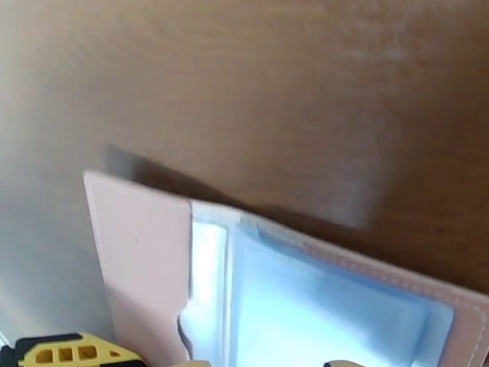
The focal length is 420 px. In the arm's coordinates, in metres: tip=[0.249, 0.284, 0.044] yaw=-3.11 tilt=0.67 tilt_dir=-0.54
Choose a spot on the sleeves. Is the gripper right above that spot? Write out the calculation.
Sleeves: at (310, 317)
Going straight down, the gripper lands at: (342, 318)
Offset right in the picture ≈ -0.010 m
Offset up in the picture ≈ -0.003 m
Picture right, in the arm's axes = (cos(yaw), sin(yaw)) = (cos(-3.11), sin(-3.11)) = (-1.000, -0.032)
Picture up, in the arm's axes = (-sin(yaw), cos(yaw)) = (0.032, -1.000)
Move = offset right × picture right + offset up × picture up = -0.010 × (-1.000, -0.032) + (-0.003) × (0.032, -1.000) = (0.010, 0.003) m
Target = tip + move = (0.249, 0.284) + (0.010, 0.003) = (0.259, 0.287) m
Distance to move = √(0.010² + 0.003²) = 0.010 m
Lined up (within 0.02 m)? 0.010 < 0.02, so yes
